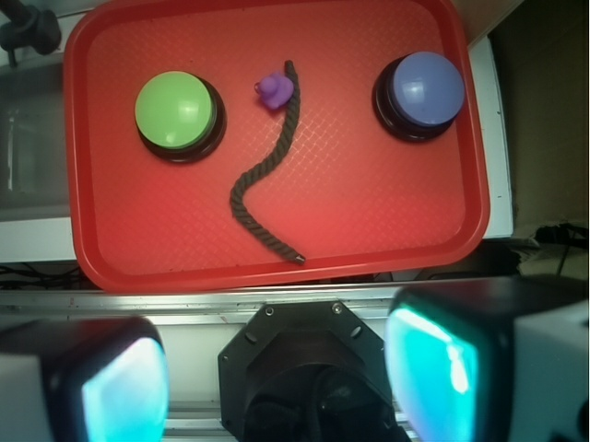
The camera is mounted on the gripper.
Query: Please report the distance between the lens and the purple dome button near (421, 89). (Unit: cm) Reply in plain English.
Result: Estimated at 27.3 centimetres.
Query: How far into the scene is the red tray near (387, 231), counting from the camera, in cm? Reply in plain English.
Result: About 30.3 centimetres from the camera.
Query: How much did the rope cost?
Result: I can't tell the rope's price from a photo.
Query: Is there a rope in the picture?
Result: Yes, there is.
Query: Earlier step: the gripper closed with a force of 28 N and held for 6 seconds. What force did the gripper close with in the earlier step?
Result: 28 N
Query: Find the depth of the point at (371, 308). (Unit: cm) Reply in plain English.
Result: It's about 29.3 centimetres away.
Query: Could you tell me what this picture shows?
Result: A view from above of a red tray holding two domed buttons, a dark twisted rope and a small purple object, with glowing gripper fingers at the bottom.
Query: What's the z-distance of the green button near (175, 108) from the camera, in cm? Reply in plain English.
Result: Somewhere near 26.4 centimetres.
